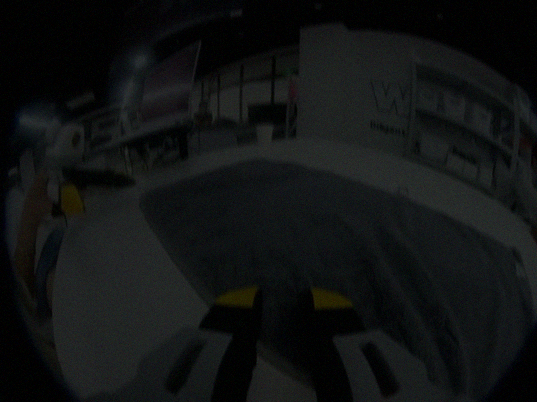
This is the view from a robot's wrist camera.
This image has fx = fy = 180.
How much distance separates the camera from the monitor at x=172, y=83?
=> roughly 35.7 centimetres
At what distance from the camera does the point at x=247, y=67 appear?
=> roughly 334.8 centimetres
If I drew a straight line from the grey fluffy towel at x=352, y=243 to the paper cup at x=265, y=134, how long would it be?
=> roughly 61.4 centimetres
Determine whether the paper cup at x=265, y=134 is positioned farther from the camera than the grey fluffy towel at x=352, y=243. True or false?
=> true
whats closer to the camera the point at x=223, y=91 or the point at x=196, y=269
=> the point at x=196, y=269
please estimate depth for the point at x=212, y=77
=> roughly 416.8 centimetres
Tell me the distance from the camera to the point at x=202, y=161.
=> roughly 48.4 centimetres
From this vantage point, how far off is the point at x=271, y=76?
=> roughly 312.7 centimetres
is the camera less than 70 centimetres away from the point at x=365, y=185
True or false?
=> true
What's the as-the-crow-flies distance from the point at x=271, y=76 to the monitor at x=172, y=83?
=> roughly 377.3 centimetres
